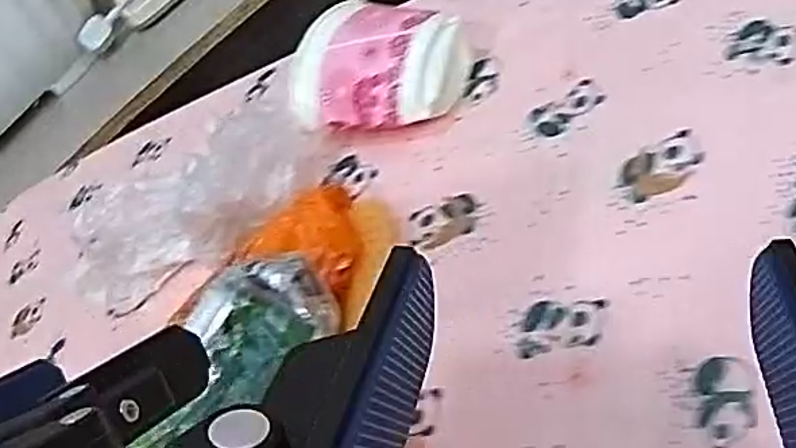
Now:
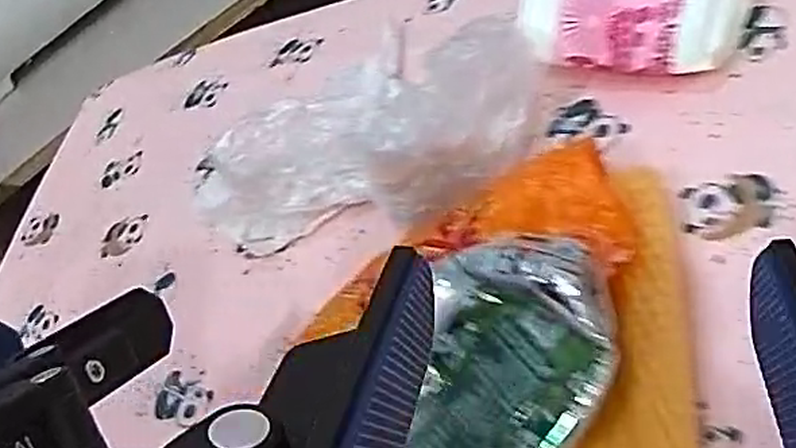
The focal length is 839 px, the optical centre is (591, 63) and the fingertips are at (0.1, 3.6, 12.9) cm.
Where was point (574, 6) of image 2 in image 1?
[327, 81]
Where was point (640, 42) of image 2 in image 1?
[375, 103]
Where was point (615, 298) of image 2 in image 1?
[338, 297]
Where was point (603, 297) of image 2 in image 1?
[327, 296]
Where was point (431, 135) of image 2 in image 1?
[216, 194]
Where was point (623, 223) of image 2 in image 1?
[350, 241]
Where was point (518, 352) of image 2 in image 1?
[265, 341]
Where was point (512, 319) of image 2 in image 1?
[260, 316]
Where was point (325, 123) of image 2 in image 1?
[153, 198]
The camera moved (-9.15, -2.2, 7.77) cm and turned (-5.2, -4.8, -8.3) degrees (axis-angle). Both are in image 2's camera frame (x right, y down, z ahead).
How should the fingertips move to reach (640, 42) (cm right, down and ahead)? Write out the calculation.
Same point in image 1: (375, 103)
Lens distortion: small
Corrected for the turn = (375, 103) rotated by (5.2, 4.8, 8.3) degrees = (450, 1)
Shift in x = 450 − 640 = -190 px
Pixels from centre = 450 − 591 = -141 px
Depth = (focal length × move right − pixels from centre × move ahead) / shift = (839 × (-9.15) − (-141) × 7.77) / (-190) = (-7676.85 − (-1095.57)) / (-190) = -6581.28 / (-190) = 34.6 cm
Right of the camera = (x − centre x) × depth / focal length = (640 − 591) × 34.6 / 839 = 2.0 cm
Down from the camera = (y − centre y) × depth / focal length = (42 − 63) × 34.6 / 839 = -0.9 cm
From the fingertips = (right, down, depth) − fingertips = (2.0, -0.9, 34.6) − (0.1, 3.6, 12.9) = (1.9, -4.5, 21.7) cm
If I closed now, would that point be between the fingertips? no
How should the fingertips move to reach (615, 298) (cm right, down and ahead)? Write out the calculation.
Same point in image 1: (338, 297)
Lens distortion: too large to triangulate
Estimated depth ≈ 25.8 cm
Right of the camera ≈ 0.8 cm
Down from the camera ≈ 7.4 cm
From the fingertips = (right, down, depth) − fingertips = (0.8, 7.4, 25.8) − (0.1, 3.6, 12.9) = (0.7, 3.8, 12.9) cm
If I closed now, would that point be between the fingertips? no
